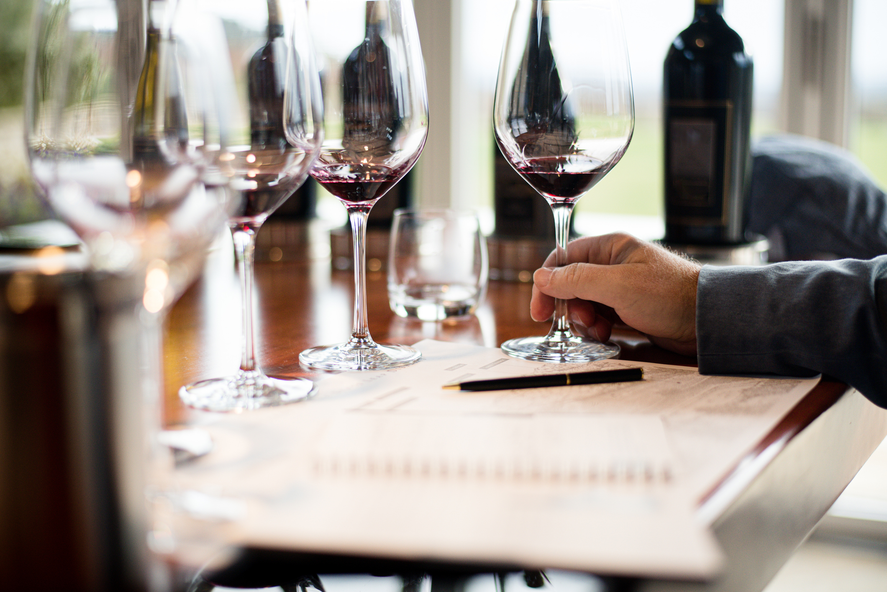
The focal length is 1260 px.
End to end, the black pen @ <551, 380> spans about 12.8cm.
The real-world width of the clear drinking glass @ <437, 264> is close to 8.4cm.
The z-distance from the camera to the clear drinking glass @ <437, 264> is 107.0cm.
